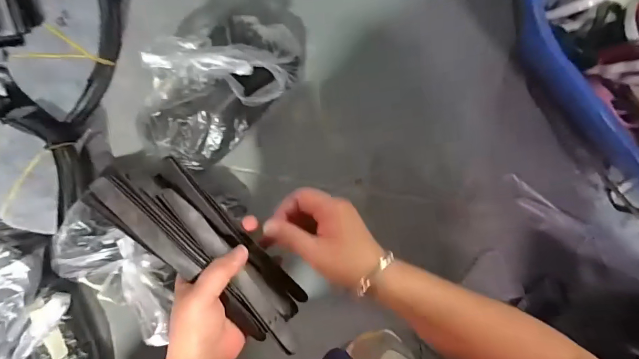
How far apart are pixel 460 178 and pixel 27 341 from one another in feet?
1.948

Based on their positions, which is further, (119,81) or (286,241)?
(119,81)

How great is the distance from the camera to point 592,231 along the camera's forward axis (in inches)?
21.98

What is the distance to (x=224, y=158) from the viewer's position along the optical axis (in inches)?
20.96

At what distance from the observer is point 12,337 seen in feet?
1.503

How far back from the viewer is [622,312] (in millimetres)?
515

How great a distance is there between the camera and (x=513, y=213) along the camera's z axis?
54.3 centimetres

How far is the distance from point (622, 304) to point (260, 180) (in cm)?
55.0

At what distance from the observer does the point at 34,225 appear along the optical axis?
17.32 inches

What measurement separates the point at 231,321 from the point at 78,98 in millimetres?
342

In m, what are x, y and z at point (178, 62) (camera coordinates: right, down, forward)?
(-0.144, -0.120, 0.396)

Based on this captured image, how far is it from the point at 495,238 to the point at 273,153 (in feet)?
1.140

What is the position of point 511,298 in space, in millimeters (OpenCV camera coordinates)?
(281, 174, 535)

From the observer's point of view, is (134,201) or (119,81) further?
(119,81)

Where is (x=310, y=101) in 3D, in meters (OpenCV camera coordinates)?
(-0.011, -0.110, 0.537)

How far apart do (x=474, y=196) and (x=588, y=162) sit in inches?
6.95

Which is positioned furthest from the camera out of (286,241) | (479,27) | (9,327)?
(479,27)

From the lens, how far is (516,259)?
543mm

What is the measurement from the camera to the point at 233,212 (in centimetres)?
50.2

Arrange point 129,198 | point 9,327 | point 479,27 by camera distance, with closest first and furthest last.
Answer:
point 129,198 < point 9,327 < point 479,27

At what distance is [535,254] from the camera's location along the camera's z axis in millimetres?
542

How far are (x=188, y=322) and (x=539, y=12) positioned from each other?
45.2cm

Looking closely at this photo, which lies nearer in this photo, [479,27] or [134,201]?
[134,201]
